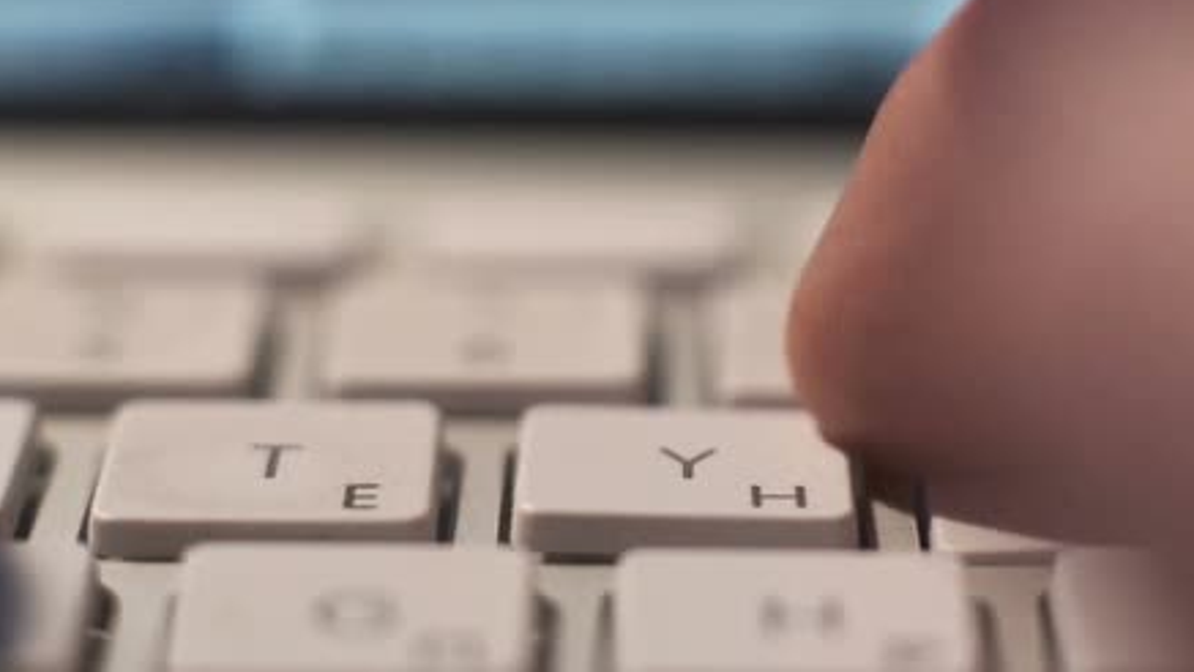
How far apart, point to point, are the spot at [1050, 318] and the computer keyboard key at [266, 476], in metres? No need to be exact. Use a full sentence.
The distance from the spot at [1050, 318] to the computer keyboard key at [266, 476] is 0.04 metres.
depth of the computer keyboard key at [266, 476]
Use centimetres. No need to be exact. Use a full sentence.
The computer keyboard key at [266, 476] lies at roughly 13 centimetres from the camera.
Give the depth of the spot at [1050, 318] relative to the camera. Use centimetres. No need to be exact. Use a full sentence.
In camera coordinates, the spot at [1050, 318] has a depth of 13 centimetres.
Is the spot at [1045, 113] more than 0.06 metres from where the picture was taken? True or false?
true
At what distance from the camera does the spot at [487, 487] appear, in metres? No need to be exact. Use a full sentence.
The distance between the lens and the spot at [487, 487] is 0.14 metres.
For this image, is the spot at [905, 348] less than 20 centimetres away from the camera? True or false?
true
